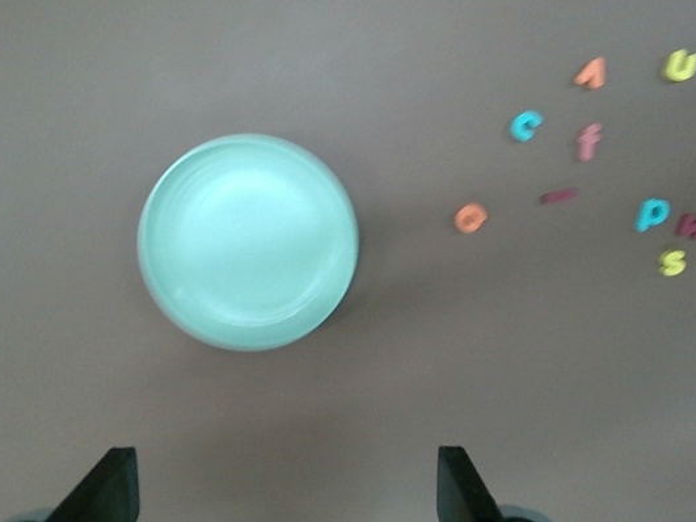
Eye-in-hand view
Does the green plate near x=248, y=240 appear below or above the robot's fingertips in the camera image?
above

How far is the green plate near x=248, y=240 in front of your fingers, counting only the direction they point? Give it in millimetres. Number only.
323

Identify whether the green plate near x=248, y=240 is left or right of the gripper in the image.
left

